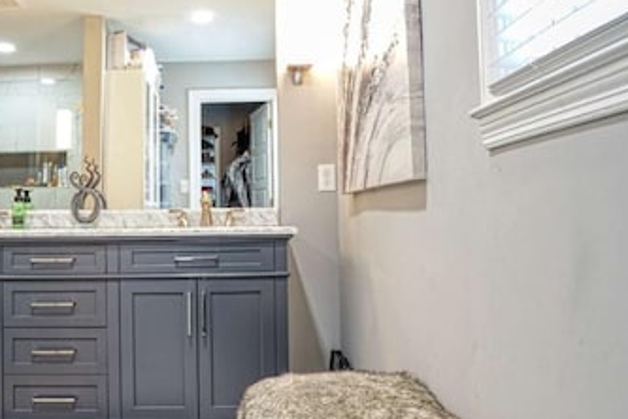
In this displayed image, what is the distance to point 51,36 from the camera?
8.48ft

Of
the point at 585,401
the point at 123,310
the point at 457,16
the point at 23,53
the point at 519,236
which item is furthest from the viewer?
the point at 23,53

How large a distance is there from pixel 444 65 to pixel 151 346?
158 centimetres

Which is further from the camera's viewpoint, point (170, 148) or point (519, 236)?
point (170, 148)

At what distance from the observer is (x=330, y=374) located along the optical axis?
1454 millimetres

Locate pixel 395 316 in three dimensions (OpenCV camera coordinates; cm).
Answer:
(24, 33, 170)

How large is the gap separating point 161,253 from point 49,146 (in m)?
0.96

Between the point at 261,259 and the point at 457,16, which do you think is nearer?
the point at 457,16

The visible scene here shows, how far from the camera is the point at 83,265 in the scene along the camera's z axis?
2120 mm

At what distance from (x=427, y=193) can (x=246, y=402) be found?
0.71m

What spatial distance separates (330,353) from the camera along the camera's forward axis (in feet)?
8.42

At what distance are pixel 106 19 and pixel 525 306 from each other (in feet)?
8.08

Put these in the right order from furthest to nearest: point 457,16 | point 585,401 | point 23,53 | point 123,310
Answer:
point 23,53 → point 123,310 → point 457,16 → point 585,401

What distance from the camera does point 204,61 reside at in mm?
2652

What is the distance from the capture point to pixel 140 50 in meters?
2.64

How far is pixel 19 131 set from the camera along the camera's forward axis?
8.38 ft

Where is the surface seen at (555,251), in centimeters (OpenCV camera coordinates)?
(35, 6, 85)

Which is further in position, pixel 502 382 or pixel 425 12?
pixel 425 12

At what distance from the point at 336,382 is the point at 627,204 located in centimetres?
86

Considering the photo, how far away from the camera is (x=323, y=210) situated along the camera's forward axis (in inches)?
103

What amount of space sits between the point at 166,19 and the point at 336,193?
4.05ft

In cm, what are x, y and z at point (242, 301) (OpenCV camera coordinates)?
(-31, 38, 219)

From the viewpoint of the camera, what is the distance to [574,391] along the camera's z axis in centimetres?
82
